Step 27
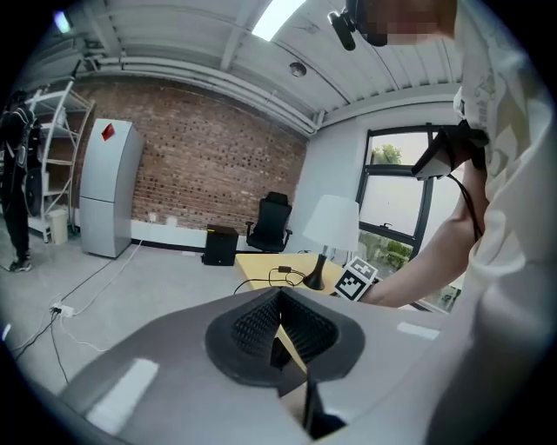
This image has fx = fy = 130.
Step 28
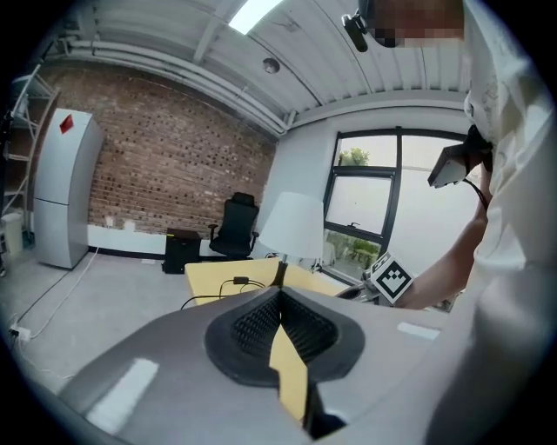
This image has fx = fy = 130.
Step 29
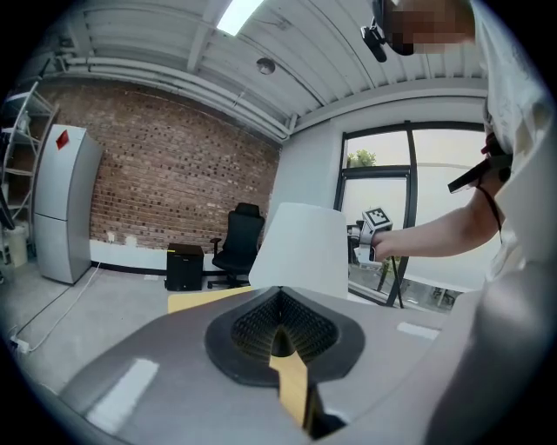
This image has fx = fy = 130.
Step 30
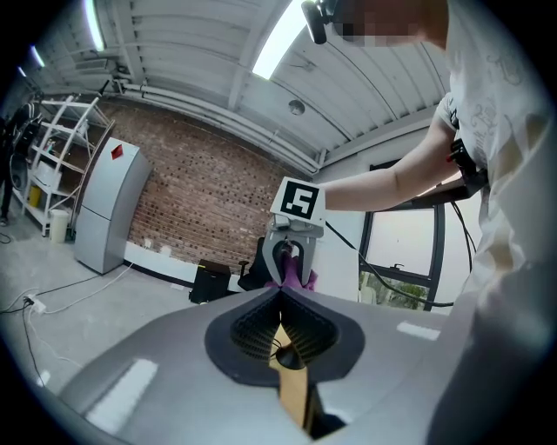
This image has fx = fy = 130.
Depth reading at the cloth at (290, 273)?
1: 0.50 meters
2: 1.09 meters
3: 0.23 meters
3
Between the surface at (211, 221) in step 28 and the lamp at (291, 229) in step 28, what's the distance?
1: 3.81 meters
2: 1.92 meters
2
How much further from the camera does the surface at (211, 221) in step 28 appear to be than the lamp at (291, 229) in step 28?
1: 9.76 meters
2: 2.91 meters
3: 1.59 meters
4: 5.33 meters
3
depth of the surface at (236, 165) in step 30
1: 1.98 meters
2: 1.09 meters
1
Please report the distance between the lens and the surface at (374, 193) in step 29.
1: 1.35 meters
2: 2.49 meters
1
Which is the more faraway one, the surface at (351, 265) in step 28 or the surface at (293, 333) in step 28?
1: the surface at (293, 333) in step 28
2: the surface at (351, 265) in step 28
2
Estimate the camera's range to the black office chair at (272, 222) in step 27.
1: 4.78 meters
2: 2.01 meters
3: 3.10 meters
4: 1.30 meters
2
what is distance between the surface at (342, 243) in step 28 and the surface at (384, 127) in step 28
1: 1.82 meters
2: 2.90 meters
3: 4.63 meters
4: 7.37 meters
1
